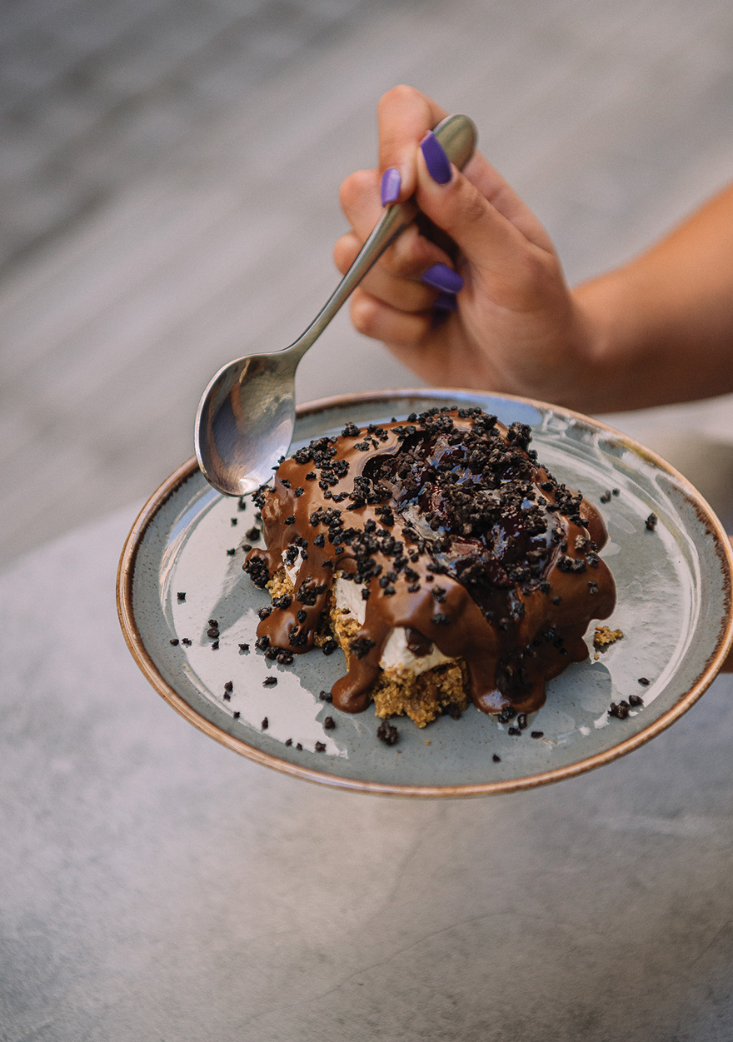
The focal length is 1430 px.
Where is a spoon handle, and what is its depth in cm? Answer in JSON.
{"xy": [388, 229], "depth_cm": 48.4}
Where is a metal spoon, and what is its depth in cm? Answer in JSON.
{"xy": [269, 378], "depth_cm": 46.7}
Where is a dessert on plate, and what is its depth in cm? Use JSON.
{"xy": [431, 565], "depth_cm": 40.1}
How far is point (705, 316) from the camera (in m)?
0.58
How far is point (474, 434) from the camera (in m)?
0.43
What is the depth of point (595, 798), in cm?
48.9
